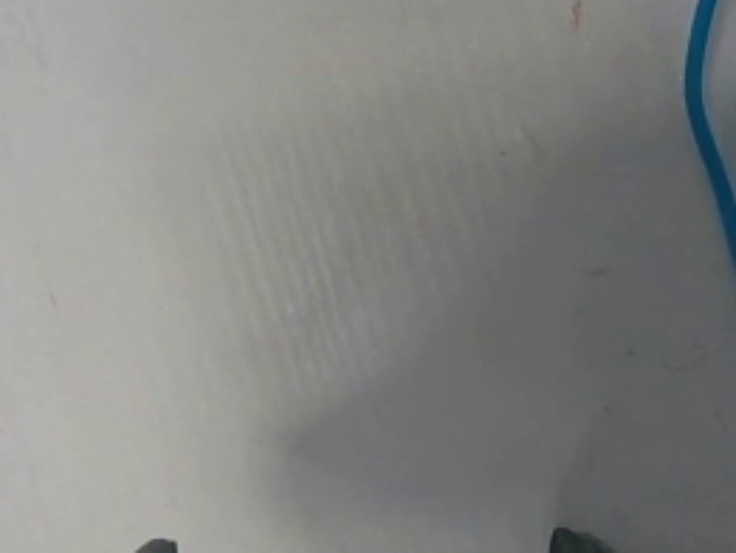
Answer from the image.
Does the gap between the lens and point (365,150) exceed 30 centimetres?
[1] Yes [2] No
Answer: 2
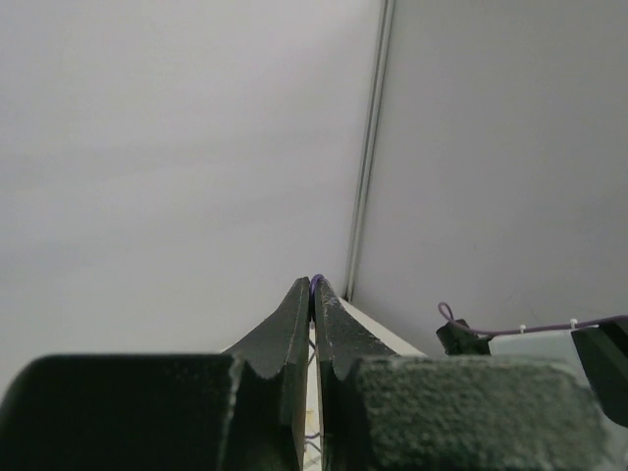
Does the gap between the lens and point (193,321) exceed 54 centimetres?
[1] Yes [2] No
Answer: 1
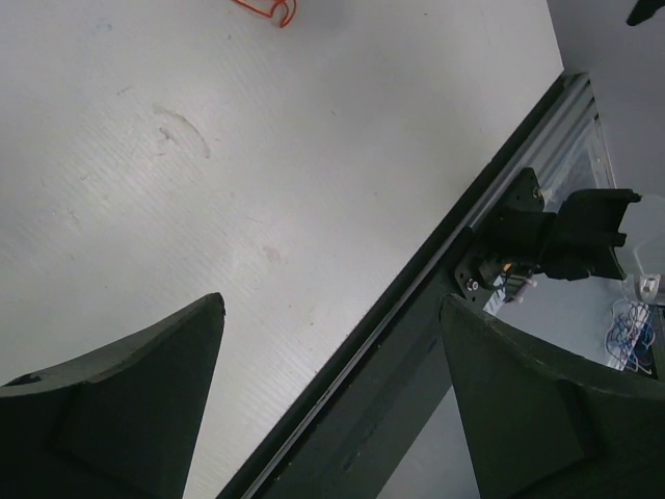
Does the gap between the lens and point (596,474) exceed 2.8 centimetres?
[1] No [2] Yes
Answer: 2
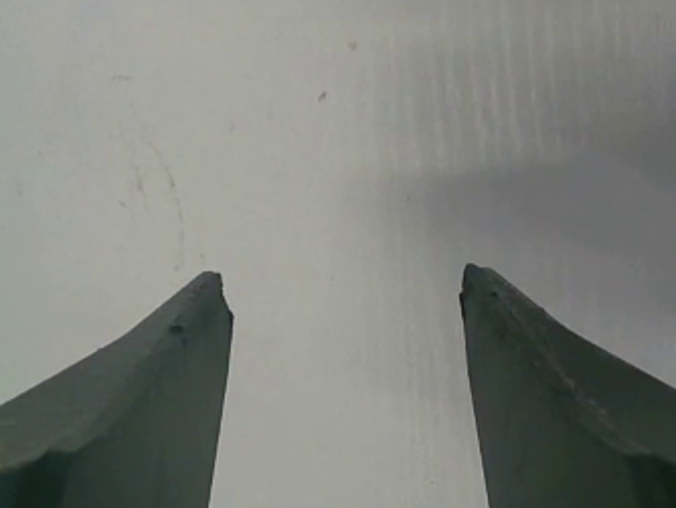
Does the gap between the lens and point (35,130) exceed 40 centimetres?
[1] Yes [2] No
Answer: 2
